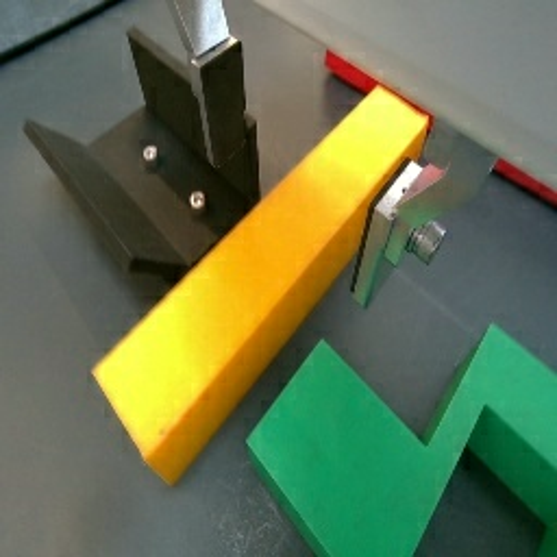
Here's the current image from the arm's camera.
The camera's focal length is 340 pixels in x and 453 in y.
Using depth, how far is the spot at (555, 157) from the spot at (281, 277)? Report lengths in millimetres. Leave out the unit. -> 110
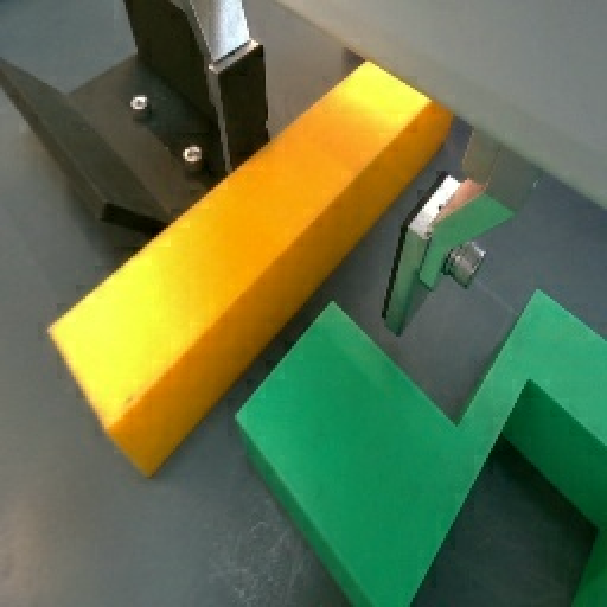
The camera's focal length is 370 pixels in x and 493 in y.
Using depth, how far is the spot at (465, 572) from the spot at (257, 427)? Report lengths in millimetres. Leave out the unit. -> 78
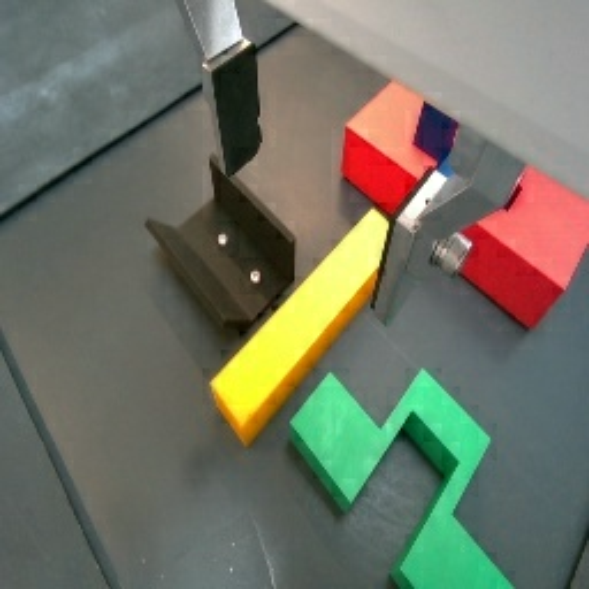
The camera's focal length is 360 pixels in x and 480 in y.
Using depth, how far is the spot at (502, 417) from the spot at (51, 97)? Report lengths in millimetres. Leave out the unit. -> 530
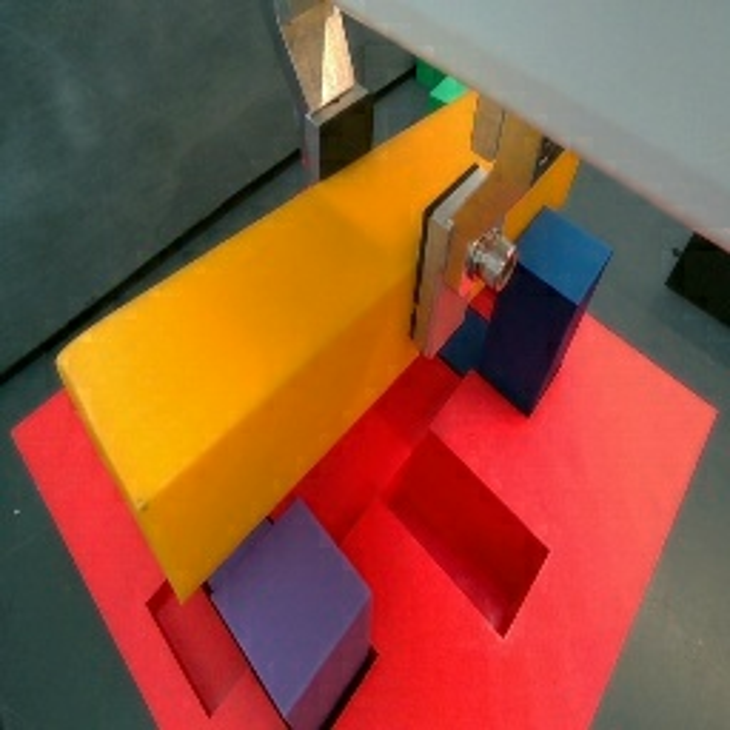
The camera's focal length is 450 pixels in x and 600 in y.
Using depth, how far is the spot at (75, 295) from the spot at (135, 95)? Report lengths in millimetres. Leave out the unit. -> 111
